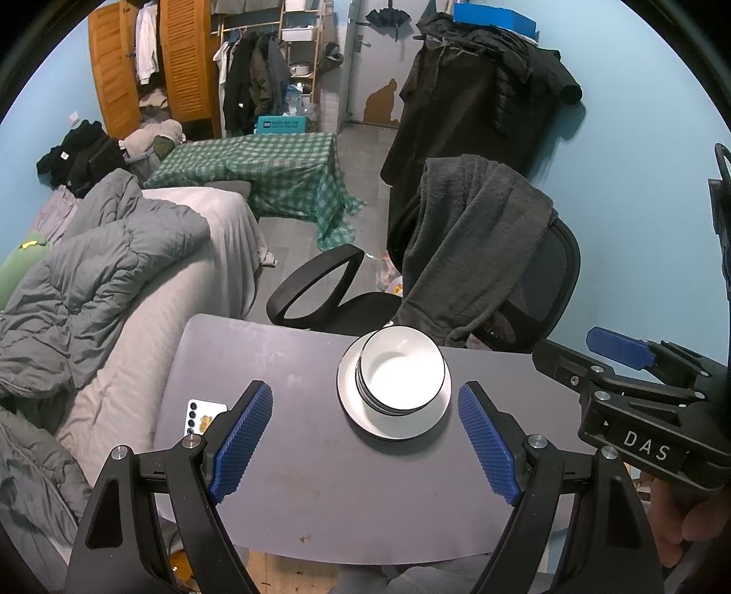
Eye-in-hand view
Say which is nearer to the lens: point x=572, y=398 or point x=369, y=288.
Point x=572, y=398.
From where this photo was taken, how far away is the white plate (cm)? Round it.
34 centimetres.
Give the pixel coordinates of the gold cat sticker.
I don't see the gold cat sticker anywhere in the frame.
